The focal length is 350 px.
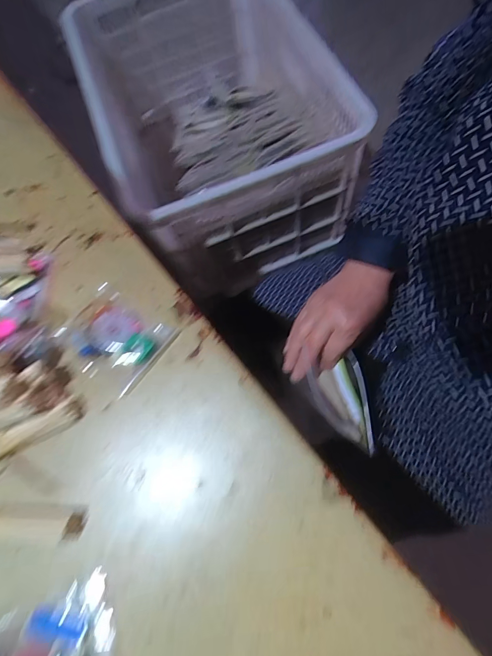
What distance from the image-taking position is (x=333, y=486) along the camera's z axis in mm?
302

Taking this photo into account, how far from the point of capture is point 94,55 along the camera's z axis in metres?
0.811

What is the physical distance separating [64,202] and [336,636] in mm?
512

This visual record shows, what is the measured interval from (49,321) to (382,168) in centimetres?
40.3

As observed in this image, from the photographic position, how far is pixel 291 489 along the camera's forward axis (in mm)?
309

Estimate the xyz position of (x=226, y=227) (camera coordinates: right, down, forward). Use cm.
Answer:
(-3.3, -18.2, 61.6)

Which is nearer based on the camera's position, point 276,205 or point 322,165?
point 322,165

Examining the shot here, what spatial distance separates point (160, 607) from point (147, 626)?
15 mm

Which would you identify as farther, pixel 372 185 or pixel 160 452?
pixel 372 185

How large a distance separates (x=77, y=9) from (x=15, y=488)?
91.1 centimetres

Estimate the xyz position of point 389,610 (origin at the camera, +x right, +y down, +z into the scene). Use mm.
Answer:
(109, 211, 271)

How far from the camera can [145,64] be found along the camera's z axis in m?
0.878

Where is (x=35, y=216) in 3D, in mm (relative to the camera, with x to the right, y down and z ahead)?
(-257, -138, 433)

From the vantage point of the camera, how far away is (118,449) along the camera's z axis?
1.111 ft

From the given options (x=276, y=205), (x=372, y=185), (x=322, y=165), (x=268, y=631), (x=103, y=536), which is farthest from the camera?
(x=276, y=205)

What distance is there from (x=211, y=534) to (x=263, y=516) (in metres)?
0.047

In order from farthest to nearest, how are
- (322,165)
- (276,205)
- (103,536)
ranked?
(276,205)
(322,165)
(103,536)

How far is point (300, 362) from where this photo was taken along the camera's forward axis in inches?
15.55

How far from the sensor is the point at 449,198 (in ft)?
0.846

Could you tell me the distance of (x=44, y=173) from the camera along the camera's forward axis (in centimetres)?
45.3

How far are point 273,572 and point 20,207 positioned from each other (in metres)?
0.482

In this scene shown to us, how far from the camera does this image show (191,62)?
924mm

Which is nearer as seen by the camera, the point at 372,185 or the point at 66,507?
the point at 66,507
